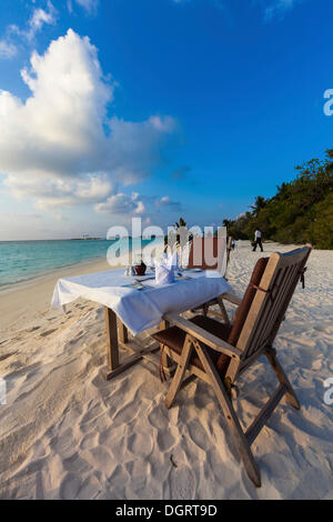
[INFO] viewer distance to the white napkin at x=165, y=269: 1566 mm
[INFO] viewer distance to the chair leg at x=230, y=415: 1082 mm
[INFO] viewer distance to the chair backrest slat at x=271, y=300: 1069 mm
[INFO] viewer distance to the chair armrest at x=203, y=335: 1128 mm
[INFO] viewer distance to the wooden chair at x=238, y=345: 1068 mm
